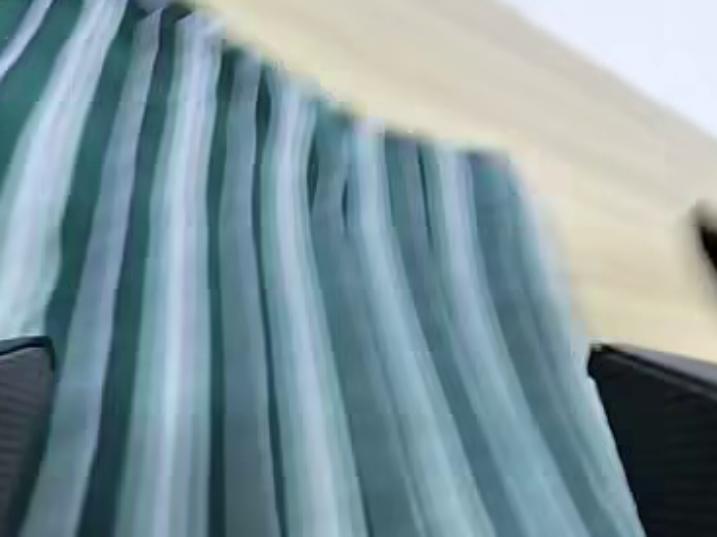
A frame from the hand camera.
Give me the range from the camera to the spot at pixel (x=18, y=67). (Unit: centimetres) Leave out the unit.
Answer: 19.0
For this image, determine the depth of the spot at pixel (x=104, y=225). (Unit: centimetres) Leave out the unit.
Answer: 17.1
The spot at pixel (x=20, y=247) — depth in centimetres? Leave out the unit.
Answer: 14.6
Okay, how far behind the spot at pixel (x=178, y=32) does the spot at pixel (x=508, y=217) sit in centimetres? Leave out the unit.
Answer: 9.2
